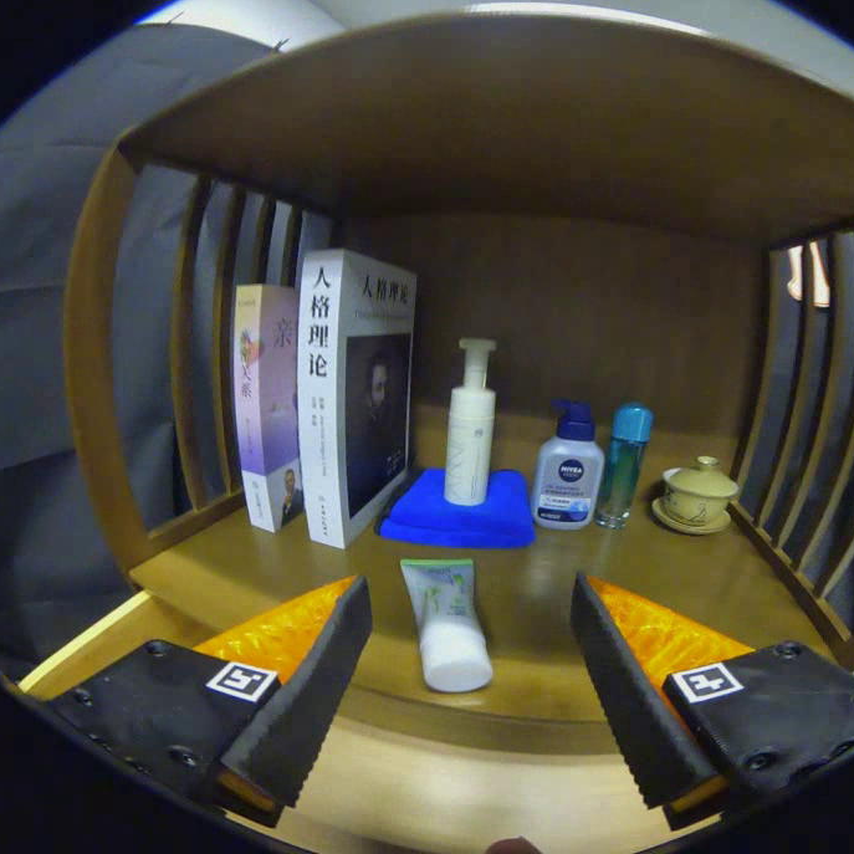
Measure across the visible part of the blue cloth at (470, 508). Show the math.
Actual size ~ 12.1 cm
Edges: (393, 507), (529, 509)
Apparent size = sqrt((529 - 393)**2 + (509 - 507)**2) = 136 px
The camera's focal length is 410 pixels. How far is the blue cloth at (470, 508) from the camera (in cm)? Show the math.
Depth = focal length * actual size / apparent size = 410 * 12.1 / 136 = 36.5 cm
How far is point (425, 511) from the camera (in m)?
0.342
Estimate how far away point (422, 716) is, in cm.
15.4
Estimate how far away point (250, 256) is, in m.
0.319
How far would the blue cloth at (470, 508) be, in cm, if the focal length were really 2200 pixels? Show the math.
Depth = focal length * actual size / apparent size = 2200 * 12.1 / 136 = 195.7 cm
